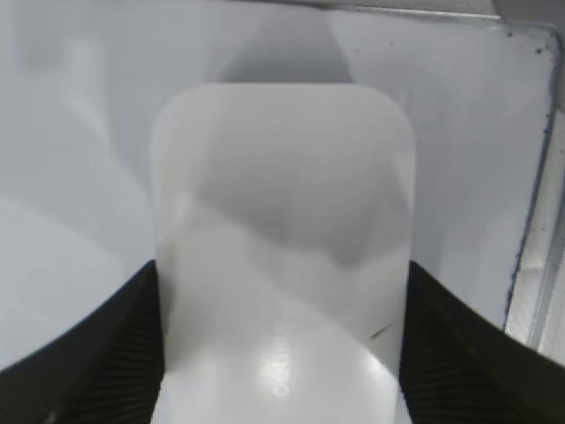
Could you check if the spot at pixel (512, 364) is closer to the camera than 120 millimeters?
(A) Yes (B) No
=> (A) Yes
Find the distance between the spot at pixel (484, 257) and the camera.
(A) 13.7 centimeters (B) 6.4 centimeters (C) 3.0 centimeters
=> (A) 13.7 centimeters
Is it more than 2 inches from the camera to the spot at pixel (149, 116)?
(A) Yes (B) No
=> (A) Yes
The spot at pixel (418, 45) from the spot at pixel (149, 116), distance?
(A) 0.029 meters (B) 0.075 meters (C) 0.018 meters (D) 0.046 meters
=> (B) 0.075 meters
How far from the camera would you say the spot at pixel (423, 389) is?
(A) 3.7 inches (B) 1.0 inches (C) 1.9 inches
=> (A) 3.7 inches
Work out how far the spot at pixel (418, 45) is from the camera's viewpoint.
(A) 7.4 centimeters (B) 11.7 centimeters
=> (B) 11.7 centimeters
